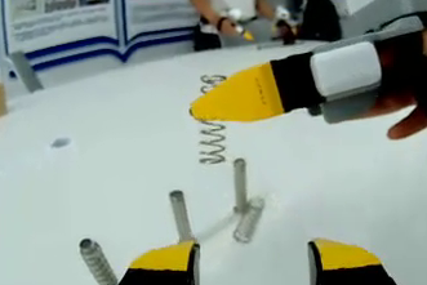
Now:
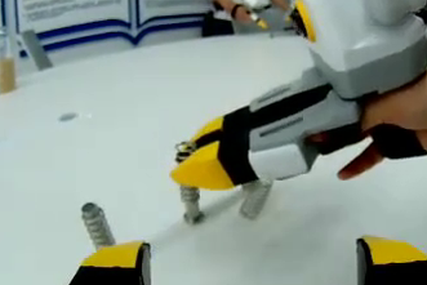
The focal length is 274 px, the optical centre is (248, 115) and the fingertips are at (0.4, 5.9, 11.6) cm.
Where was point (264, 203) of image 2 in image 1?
[255, 227]
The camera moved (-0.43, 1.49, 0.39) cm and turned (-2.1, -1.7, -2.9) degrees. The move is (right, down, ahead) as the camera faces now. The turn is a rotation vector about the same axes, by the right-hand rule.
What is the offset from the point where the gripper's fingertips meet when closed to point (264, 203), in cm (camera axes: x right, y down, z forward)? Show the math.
In image 1: (255, 227)
Lens distortion: too large to triangulate
Estimated depth ≈ 24.0 cm
Right of the camera ≈ 1.4 cm
Down from the camera ≈ 8.0 cm
Offset = (right, down, depth) − fingertips = (1.4, 8.0, 24.0) − (0.4, 5.9, 11.6) = (1.0, 2.1, 12.4) cm
Would the fingertips close on that exact spot? no
